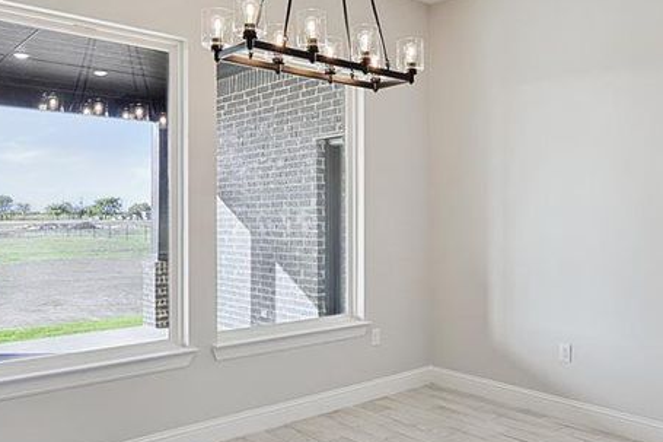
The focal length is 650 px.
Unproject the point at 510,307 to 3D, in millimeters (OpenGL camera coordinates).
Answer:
(1254, -600, -4496)

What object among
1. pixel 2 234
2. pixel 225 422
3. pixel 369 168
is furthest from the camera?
pixel 369 168

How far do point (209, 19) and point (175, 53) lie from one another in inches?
48.4

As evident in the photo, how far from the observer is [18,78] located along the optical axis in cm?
326

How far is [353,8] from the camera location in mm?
4522

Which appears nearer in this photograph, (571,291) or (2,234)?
(2,234)

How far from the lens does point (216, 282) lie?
3.80 metres

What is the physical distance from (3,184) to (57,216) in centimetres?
30

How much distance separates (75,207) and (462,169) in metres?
2.71

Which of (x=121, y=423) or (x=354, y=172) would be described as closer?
(x=121, y=423)

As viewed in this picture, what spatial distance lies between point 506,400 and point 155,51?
10.6 ft

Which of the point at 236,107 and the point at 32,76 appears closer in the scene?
the point at 32,76

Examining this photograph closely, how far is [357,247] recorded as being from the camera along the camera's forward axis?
4648 millimetres

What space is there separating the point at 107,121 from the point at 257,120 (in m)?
0.95

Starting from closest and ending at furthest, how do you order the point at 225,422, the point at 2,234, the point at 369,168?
the point at 2,234, the point at 225,422, the point at 369,168

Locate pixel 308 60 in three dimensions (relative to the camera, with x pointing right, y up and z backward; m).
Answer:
(-0.09, 0.64, -2.61)

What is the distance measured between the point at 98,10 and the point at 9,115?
69 centimetres

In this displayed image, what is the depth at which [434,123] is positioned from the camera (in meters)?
5.04

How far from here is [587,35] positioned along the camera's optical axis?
4034 mm

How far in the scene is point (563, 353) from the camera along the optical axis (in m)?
4.18

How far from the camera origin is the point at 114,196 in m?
3.60

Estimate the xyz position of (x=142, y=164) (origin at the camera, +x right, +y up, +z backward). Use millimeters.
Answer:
(-1056, 318, -3681)

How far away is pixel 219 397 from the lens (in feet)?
12.5
